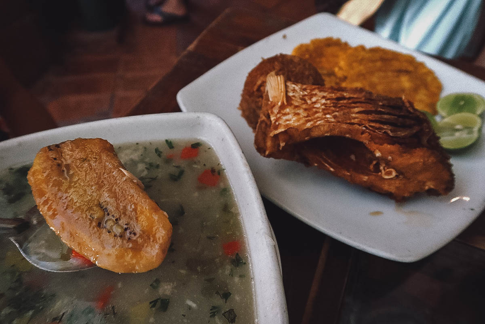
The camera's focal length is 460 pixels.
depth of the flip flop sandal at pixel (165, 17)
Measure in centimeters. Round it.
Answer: The flip flop sandal at pixel (165, 17) has a depth from the camera of 167 cm.
